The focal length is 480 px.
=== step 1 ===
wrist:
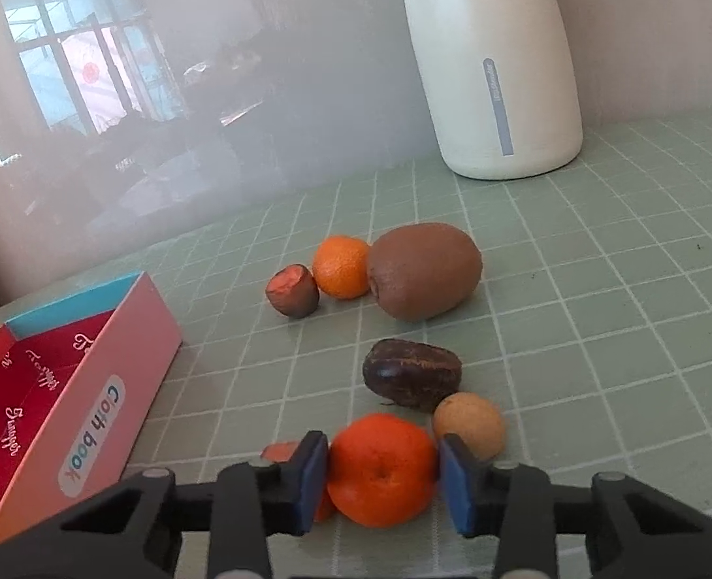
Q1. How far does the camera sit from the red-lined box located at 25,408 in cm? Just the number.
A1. 31.8

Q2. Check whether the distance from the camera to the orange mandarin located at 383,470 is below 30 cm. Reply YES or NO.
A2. YES.

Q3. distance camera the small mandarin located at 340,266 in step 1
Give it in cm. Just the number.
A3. 28.3

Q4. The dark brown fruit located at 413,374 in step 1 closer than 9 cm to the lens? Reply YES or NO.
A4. NO.

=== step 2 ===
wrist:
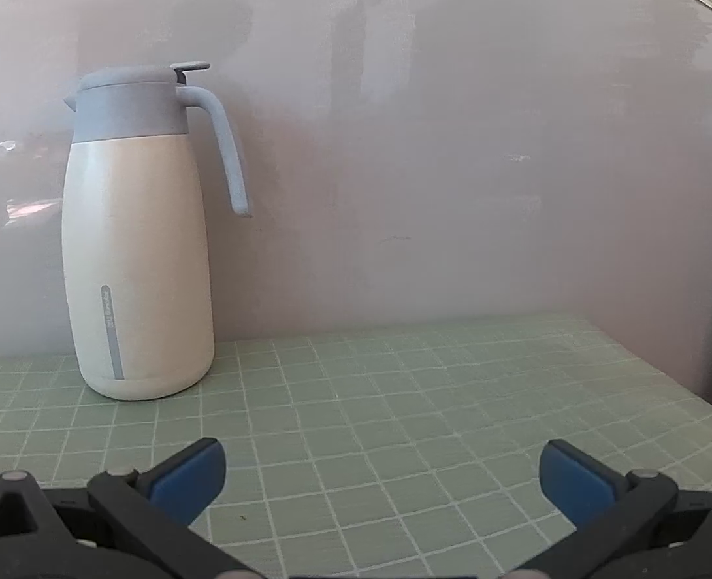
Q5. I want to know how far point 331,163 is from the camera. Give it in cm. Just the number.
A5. 48.7

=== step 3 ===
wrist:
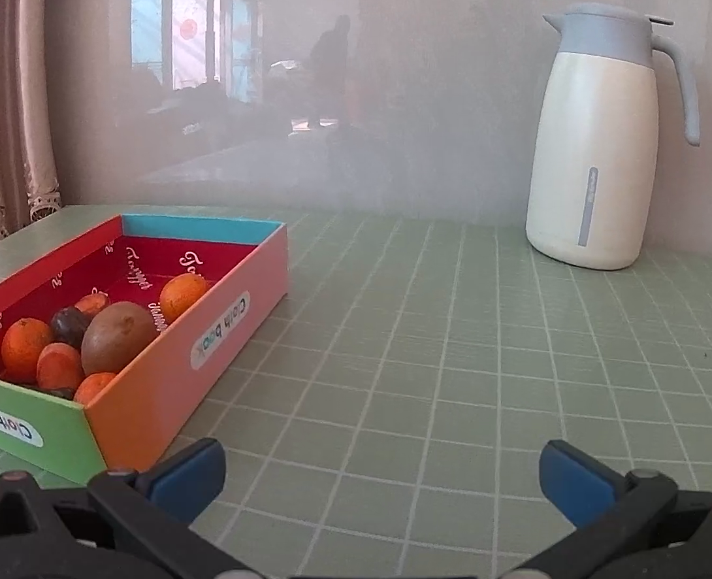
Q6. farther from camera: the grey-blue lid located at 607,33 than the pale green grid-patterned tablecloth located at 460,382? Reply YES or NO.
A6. YES.

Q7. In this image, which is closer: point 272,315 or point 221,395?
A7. point 221,395

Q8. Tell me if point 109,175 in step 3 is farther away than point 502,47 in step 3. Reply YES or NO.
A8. YES.

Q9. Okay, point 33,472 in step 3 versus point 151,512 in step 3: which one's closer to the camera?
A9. point 151,512 in step 3

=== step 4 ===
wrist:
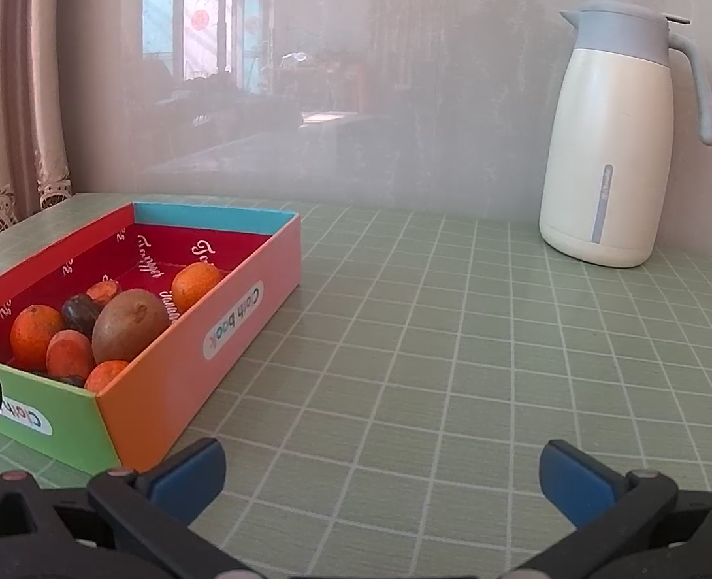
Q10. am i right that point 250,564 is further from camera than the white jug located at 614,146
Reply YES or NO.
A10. NO.

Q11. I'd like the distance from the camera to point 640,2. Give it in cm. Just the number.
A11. 42.0

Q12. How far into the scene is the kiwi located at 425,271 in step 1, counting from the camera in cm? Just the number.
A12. 23.7

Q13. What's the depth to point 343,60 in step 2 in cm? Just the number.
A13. 45.9

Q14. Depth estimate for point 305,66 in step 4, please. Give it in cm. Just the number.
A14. 57.1

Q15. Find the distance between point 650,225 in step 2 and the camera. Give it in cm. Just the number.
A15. 63.2

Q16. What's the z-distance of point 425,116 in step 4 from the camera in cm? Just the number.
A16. 55.7

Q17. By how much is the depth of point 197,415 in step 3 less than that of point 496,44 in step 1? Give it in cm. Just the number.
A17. 6.5

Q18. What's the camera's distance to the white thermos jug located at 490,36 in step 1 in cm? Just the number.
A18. 31.8

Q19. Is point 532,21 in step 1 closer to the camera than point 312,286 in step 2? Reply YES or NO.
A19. YES.

